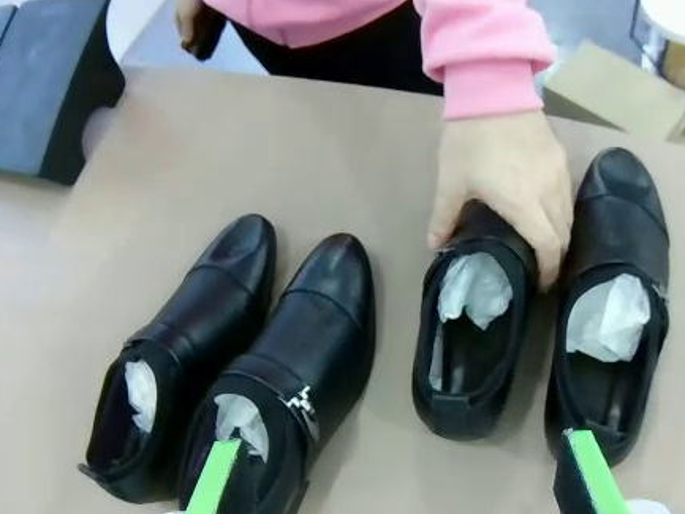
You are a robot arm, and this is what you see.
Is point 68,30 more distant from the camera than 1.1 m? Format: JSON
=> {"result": false}
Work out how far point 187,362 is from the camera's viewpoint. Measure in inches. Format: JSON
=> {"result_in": 16.9}
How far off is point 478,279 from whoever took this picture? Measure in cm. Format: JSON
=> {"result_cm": 39.1}
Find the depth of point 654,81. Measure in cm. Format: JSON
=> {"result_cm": 130.5}
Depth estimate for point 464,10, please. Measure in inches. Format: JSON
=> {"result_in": 14.6}
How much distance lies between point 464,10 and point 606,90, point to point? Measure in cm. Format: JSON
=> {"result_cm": 115.5}
